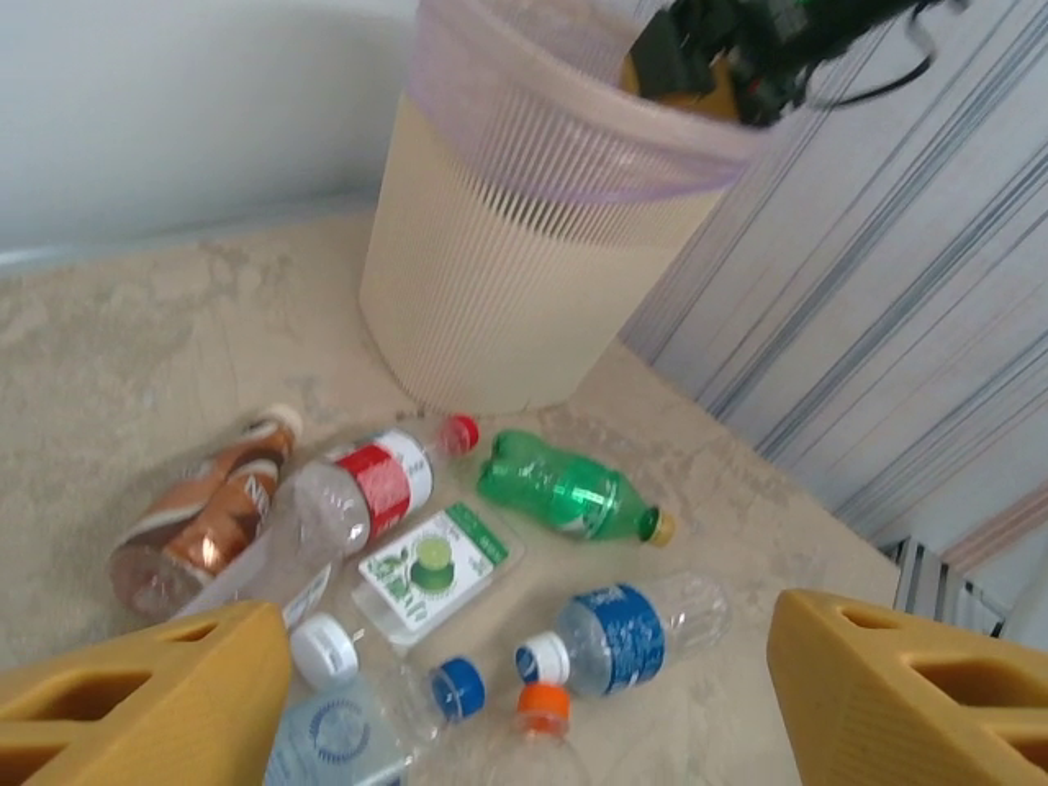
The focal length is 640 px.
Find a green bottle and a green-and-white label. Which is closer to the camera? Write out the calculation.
Green bottle: at (580, 498), depth ≈ 48.5 cm
Green-and-white label: at (446, 555), depth ≈ 40.9 cm
Comparison: 40.9 < 48.5
Closer to the camera: green-and-white label
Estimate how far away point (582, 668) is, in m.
0.398
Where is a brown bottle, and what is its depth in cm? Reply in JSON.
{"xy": [205, 519], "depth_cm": 34.2}
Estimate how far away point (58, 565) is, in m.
0.353
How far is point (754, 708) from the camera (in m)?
0.470
